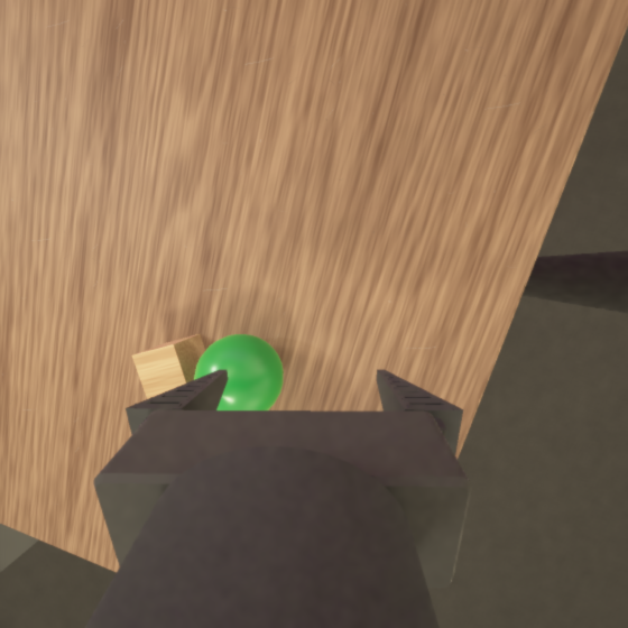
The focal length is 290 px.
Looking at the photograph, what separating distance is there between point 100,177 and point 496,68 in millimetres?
273

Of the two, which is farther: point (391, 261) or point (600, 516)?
point (600, 516)

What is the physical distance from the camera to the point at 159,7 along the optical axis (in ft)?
0.640

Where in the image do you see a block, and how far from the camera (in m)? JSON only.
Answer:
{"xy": [168, 365], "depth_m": 0.197}

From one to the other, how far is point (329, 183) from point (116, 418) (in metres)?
0.257

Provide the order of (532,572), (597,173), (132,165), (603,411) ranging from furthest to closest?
(532,572)
(603,411)
(597,173)
(132,165)

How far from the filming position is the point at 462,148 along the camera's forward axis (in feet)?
0.588

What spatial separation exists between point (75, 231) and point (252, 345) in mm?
178

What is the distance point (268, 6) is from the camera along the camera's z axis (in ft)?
0.606

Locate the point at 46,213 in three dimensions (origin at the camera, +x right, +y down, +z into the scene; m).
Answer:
(-0.211, -0.079, 0.232)

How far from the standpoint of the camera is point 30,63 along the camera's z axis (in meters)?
0.215

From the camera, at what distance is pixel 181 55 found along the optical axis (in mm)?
198

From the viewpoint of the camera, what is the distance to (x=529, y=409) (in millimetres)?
973

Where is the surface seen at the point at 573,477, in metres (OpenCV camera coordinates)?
(0.866, 0.544, 0.983)

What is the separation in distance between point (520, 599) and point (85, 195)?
5.565 feet

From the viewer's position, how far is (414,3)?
17.2cm

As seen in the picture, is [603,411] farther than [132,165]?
Yes

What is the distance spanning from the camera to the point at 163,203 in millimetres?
215

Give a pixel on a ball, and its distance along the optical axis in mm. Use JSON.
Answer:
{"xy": [245, 371], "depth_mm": 169}
